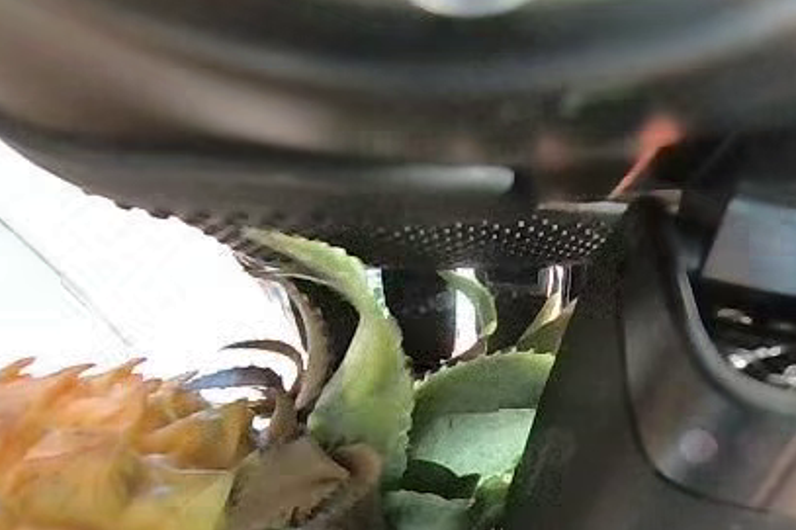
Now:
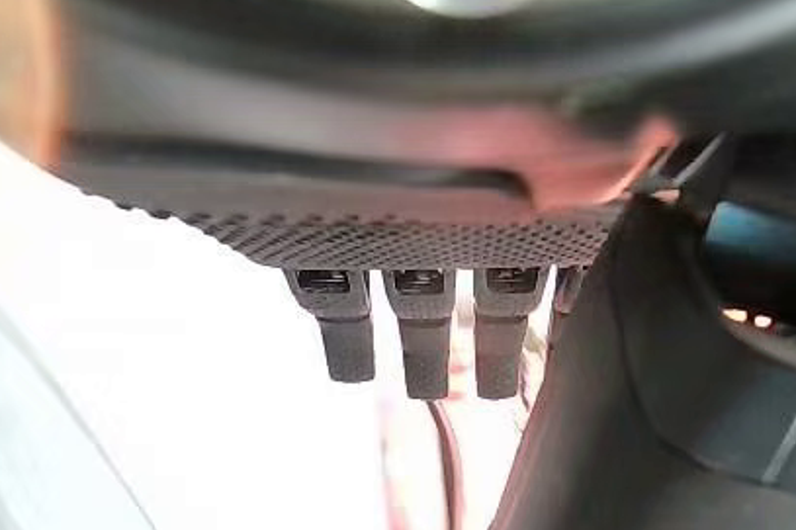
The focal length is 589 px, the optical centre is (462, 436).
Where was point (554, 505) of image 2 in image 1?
on the gripper
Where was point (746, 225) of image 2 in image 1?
moved
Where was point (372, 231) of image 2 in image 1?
on the gripper
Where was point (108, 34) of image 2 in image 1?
on the gripper
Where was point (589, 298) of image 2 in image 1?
on the gripper
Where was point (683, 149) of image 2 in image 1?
on the gripper
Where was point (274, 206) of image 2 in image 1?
on the gripper
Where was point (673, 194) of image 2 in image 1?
on the gripper
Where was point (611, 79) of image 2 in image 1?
on the gripper
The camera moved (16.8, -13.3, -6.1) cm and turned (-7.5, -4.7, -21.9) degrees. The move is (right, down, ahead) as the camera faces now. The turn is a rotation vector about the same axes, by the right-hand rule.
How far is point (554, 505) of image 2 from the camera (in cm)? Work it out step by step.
In image 1: it moves with the camera, so can't triangulate
Depth: about 6.8 cm
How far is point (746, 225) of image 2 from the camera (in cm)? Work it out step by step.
In image 1: it moved, so can't triangulate
Depth: about 5.2 cm
